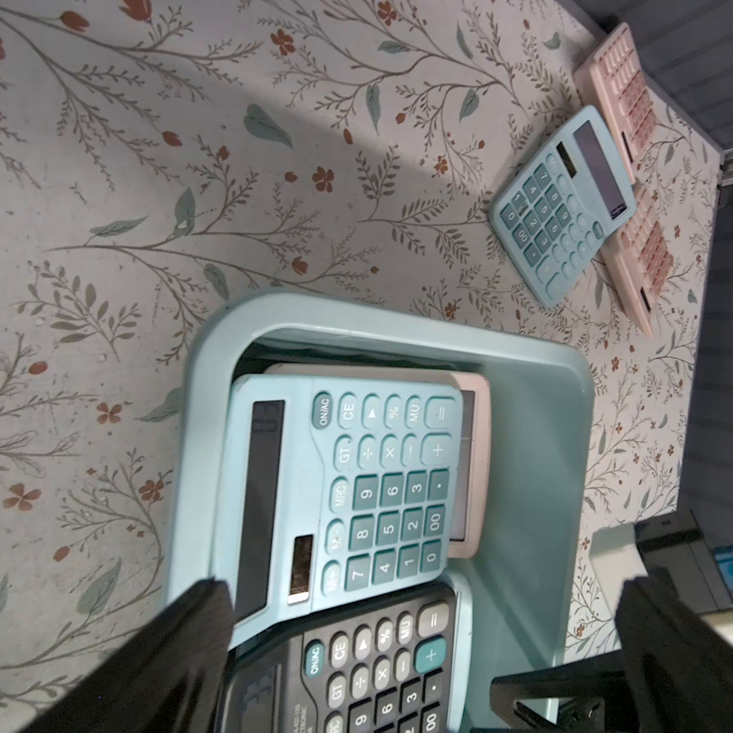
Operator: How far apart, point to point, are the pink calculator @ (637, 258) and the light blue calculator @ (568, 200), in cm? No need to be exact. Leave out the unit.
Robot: 14
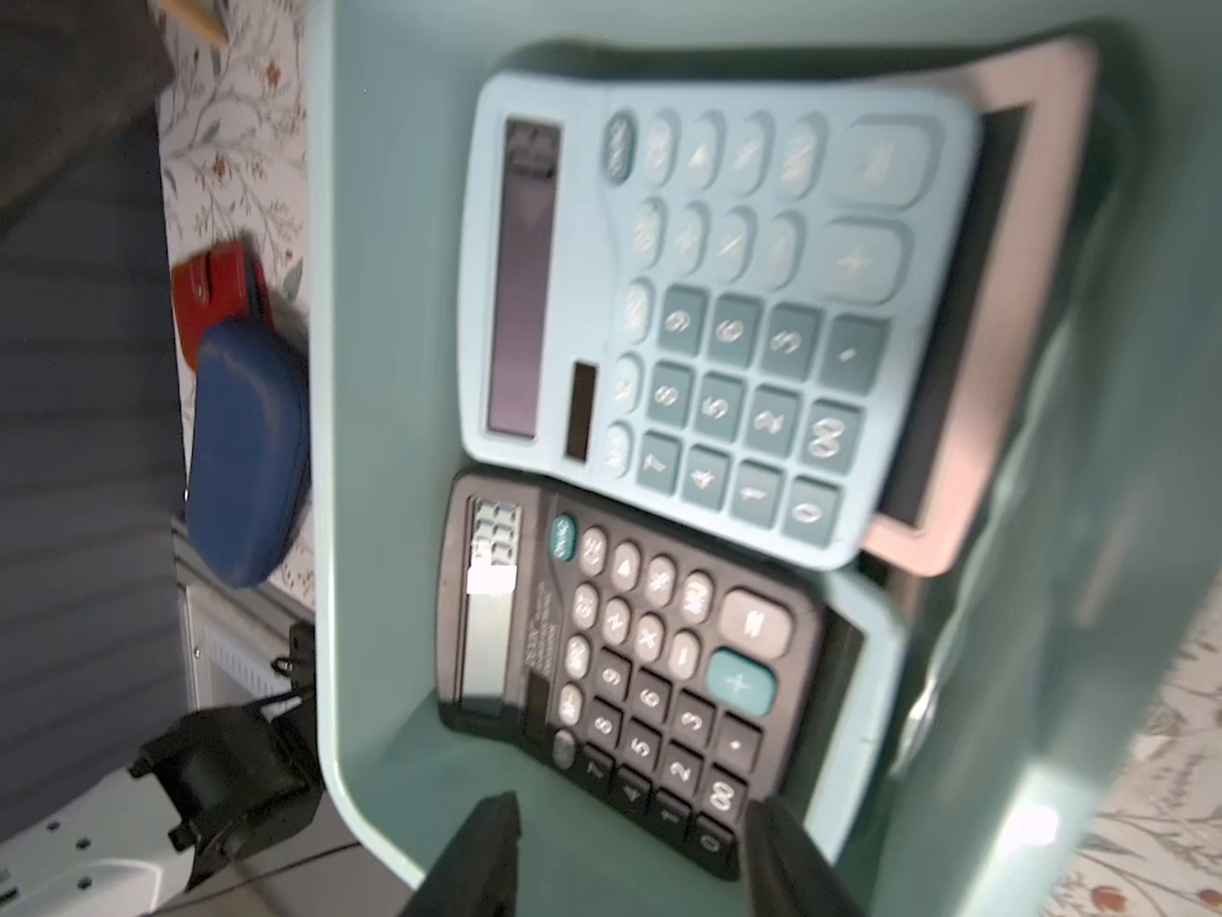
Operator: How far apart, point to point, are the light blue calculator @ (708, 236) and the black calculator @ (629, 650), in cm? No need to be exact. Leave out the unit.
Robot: 14
